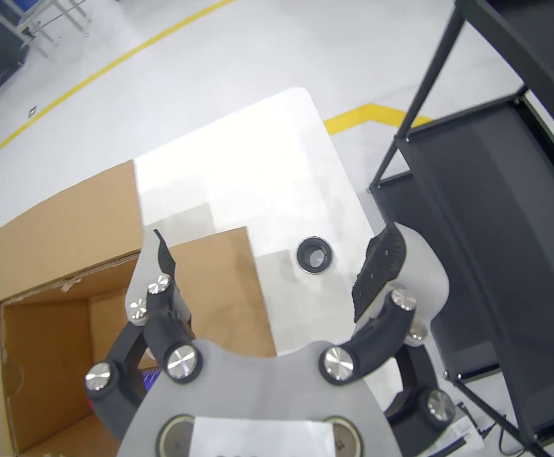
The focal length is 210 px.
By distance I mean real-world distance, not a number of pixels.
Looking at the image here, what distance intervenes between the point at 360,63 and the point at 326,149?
1.147 meters

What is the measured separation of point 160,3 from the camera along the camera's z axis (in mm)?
1739

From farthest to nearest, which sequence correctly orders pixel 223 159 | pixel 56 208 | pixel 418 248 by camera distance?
pixel 223 159
pixel 56 208
pixel 418 248

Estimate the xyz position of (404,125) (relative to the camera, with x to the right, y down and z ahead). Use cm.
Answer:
(34.9, -25.4, 51.4)

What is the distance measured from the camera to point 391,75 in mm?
1059

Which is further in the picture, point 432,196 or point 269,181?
point 432,196

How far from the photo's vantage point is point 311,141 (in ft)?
1.278

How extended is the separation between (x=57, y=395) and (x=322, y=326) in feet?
1.529

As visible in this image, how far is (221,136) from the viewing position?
1.435ft

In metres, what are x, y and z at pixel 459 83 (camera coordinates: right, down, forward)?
(0.978, -0.721, 0.958)

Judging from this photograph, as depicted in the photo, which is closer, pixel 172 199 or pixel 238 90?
pixel 172 199

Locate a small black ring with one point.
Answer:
[314,255]

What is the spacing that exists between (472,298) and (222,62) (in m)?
1.877

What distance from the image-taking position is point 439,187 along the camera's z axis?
1.661 ft

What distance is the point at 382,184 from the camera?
2.992ft

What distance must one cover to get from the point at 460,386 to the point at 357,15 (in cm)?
194.8

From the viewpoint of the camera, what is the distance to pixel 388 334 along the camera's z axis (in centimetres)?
6.3

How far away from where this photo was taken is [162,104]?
137.4 cm
